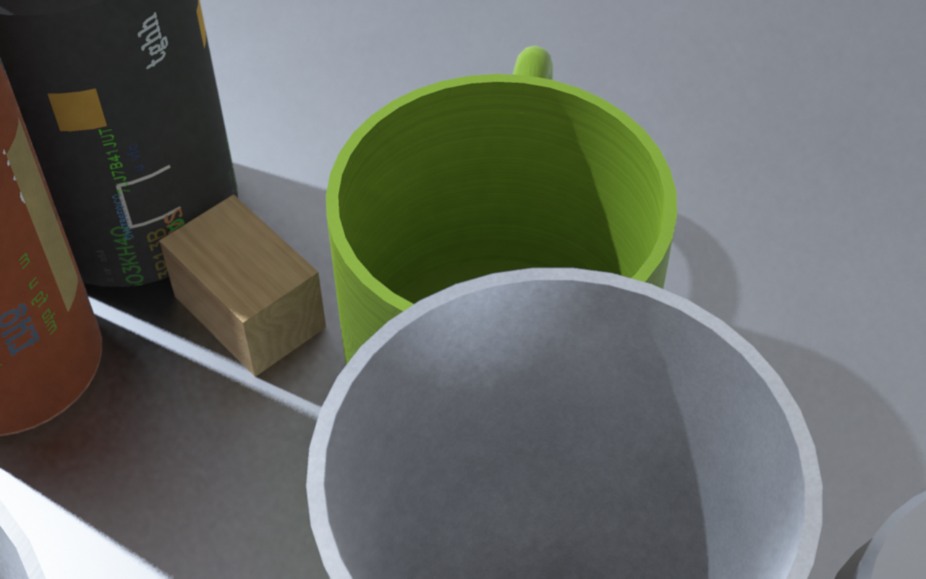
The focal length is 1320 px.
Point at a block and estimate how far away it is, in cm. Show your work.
Position in the image: (244, 284)
Edge pixels: (187, 224), (303, 342)
Span in pixels = sqrt((303 - 187)^2 + (342 - 224)^2) = 165 px
Real span ≈ 4.8 cm
Distance from the camera = focal length * real span / span in pixels = 1320 * 4.8 / 165 = 38.4 cm
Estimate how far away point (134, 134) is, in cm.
35.1
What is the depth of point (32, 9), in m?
0.313
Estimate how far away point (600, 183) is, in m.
0.359
